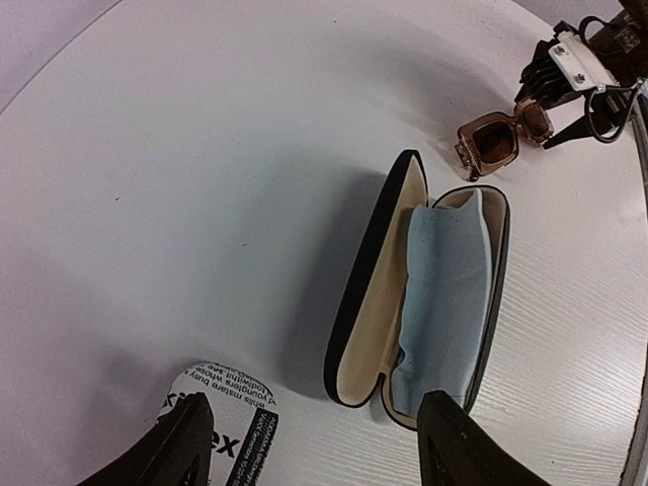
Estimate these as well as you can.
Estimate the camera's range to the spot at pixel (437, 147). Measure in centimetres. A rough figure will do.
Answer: 27 cm or so.
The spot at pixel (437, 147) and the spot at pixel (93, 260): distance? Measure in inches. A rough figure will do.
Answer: approx 11 in
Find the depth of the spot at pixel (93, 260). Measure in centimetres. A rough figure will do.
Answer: It's roughly 20 cm from the lens.
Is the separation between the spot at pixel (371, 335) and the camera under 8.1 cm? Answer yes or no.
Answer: no
